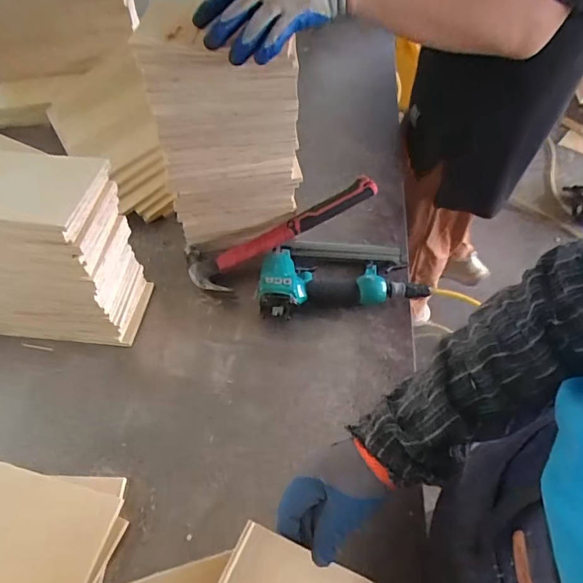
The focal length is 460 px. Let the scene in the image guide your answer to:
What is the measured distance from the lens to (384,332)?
0.706 meters

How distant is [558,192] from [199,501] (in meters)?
2.296

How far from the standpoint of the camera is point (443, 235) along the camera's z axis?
120.9 cm

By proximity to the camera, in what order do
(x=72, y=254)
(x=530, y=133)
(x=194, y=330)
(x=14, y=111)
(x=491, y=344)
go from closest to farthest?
(x=491, y=344) → (x=72, y=254) → (x=194, y=330) → (x=530, y=133) → (x=14, y=111)

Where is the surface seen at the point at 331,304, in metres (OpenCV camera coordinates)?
(0.062, 0.020, 0.716)

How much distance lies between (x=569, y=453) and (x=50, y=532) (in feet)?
1.748

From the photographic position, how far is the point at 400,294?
72.2 centimetres

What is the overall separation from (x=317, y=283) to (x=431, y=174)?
18.63 inches

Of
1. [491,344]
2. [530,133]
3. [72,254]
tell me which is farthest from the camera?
[530,133]

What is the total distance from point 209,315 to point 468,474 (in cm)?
41.8

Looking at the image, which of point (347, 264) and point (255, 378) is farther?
point (347, 264)

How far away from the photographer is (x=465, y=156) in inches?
38.35

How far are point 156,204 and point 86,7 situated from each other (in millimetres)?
549

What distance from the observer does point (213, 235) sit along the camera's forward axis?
768mm

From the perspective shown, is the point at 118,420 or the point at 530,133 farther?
the point at 530,133

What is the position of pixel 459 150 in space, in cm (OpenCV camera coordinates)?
(35.6, -29.8, 97.8)

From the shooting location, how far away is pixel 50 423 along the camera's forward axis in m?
0.638

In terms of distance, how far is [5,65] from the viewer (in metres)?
1.248

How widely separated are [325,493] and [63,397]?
419 millimetres

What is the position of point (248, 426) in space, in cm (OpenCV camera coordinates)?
(-5.6, 17.8, 61.0)

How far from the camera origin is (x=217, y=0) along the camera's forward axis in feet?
1.876

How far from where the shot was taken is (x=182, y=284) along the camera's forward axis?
0.756 m

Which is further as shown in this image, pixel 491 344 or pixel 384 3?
pixel 384 3
